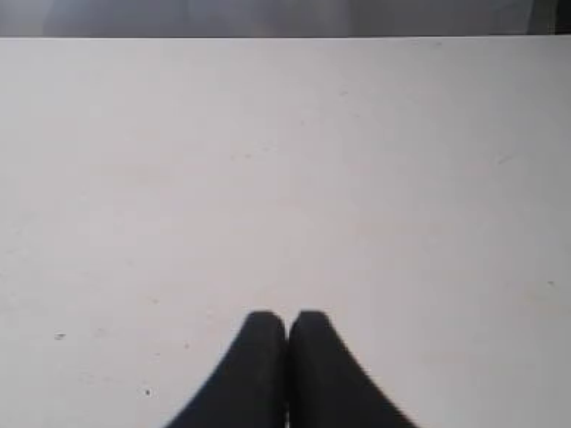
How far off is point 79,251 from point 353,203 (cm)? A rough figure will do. ~17 cm
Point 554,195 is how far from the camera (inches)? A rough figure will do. Maybe 18 in.
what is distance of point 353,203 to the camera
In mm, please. It's roughly 454 mm from the lens.
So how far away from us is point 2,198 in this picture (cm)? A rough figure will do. 46 cm.
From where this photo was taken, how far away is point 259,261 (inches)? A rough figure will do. 16 in.
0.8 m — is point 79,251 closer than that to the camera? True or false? True.
